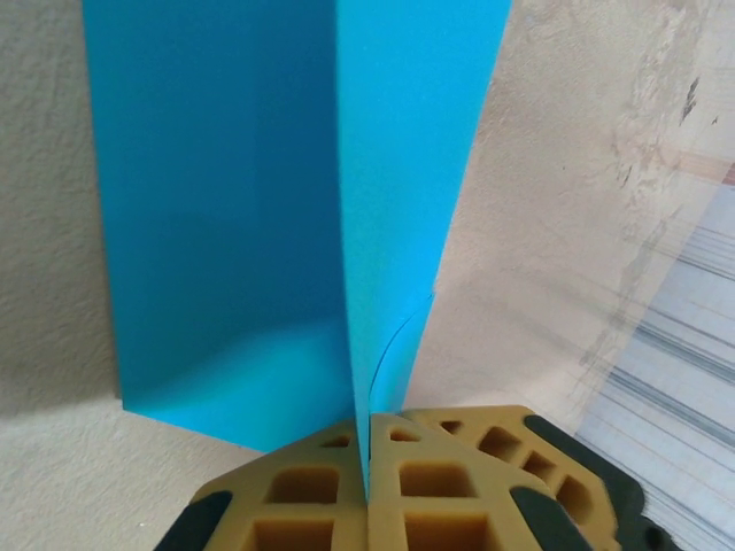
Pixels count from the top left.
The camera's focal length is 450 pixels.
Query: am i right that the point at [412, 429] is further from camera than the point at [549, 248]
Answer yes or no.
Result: no
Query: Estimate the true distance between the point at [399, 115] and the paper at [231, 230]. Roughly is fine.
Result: Roughly 5 centimetres.
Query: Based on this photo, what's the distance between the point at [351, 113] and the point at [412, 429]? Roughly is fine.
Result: 6 centimetres or so.
